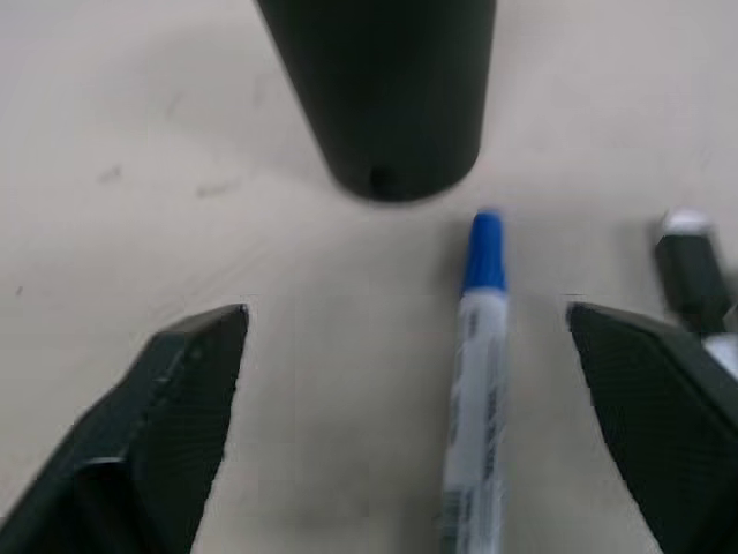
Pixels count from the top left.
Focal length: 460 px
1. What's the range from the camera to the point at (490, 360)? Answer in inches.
4.8 in
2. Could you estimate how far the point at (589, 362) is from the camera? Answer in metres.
0.091 m
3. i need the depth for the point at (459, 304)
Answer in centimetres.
14.2 cm
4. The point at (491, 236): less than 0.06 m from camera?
no
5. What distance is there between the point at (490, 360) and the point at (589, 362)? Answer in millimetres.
34 mm
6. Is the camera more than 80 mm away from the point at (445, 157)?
yes
